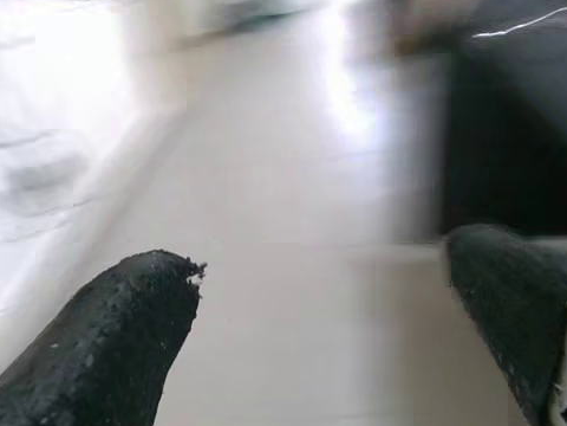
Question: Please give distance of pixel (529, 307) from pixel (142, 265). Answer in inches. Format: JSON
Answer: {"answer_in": 2.5}

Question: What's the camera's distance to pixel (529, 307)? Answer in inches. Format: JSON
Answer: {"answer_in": 2.8}

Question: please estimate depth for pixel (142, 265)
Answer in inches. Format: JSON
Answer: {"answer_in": 3.4}

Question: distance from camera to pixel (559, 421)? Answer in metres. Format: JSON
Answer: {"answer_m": 0.065}

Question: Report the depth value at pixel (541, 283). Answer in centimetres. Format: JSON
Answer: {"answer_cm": 7.0}

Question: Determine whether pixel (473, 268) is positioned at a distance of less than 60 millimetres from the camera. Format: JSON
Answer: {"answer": false}

